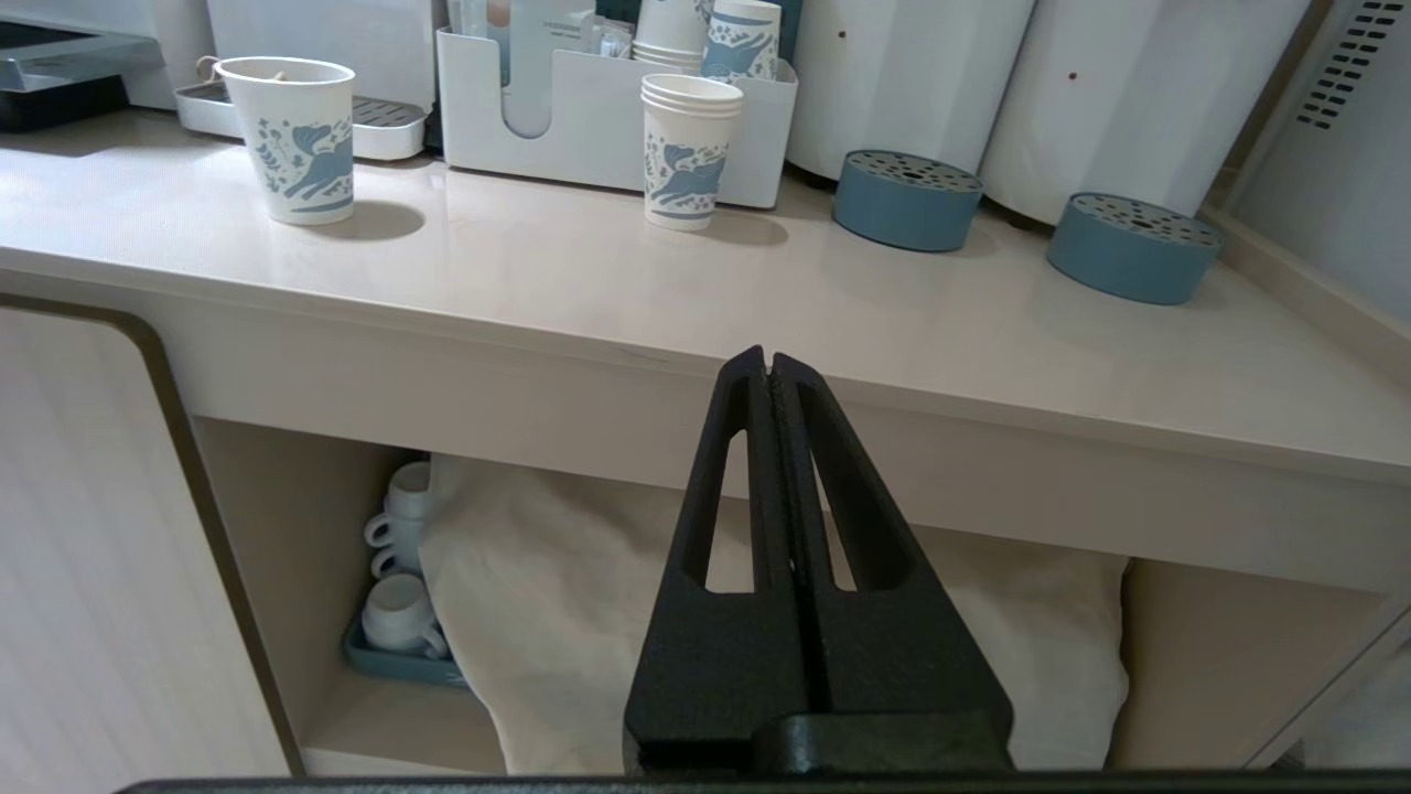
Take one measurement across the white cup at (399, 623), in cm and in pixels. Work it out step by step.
Real size ≈ 7.9 cm
Edges: (383, 579), (410, 653)
Size in the image = sqrt((410 - 383)^2 + (653 - 579)^2) = 79 px
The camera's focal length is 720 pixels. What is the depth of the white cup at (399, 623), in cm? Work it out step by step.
Depth = focal length * real size / size in the image = 720 * 7.9 / 79 = 72.0 cm
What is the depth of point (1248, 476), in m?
0.420
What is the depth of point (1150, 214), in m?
0.606
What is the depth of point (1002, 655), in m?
0.664
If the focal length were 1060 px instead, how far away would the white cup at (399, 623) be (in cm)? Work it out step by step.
Depth = focal length * real size / size in the image = 1060 * 7.9 / 79 = 106.0 cm
